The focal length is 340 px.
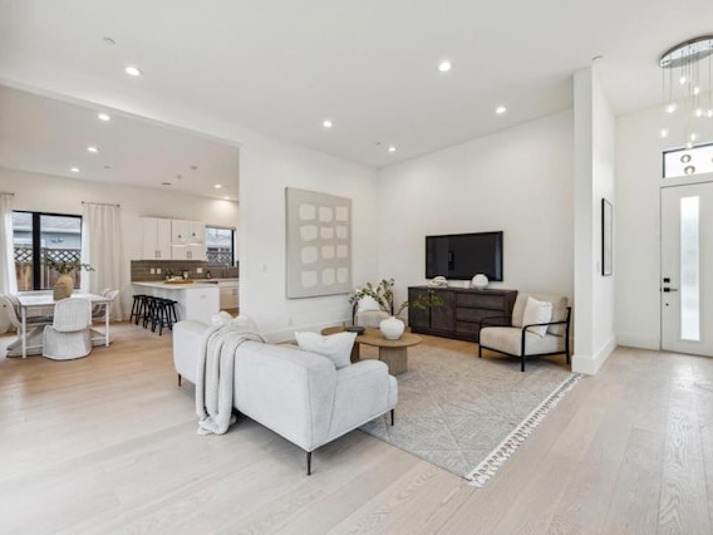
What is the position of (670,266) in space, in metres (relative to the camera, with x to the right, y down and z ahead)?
(4.32, -0.01, 4.59)

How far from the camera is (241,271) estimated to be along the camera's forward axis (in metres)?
5.04

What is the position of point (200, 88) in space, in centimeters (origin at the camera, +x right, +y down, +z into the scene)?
(-182, -209, 393)

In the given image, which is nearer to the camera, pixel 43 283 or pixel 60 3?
pixel 60 3

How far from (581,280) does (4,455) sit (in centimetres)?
529

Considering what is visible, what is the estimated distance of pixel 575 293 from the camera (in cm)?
385

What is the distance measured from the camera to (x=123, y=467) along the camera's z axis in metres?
2.15

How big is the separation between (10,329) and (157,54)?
21.7 feet

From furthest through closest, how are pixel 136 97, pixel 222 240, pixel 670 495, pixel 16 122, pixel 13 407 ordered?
pixel 222 240, pixel 16 122, pixel 136 97, pixel 13 407, pixel 670 495

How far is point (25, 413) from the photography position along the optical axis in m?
2.93

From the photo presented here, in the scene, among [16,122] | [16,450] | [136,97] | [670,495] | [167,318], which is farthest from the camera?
[167,318]

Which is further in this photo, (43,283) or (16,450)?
(43,283)

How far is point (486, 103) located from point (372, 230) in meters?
3.41

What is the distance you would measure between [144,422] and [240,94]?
365 centimetres

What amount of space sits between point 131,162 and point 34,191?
241cm

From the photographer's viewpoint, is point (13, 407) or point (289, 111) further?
point (289, 111)

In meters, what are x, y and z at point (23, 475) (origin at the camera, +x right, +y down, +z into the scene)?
(-2.05, 1.28, 2.08)

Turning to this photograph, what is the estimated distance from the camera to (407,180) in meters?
6.85

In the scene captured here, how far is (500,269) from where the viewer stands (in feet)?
18.0

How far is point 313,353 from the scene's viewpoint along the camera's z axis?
2275 mm

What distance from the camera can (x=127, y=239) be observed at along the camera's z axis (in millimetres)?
7879

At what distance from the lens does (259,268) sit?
5226mm

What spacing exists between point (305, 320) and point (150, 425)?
334cm
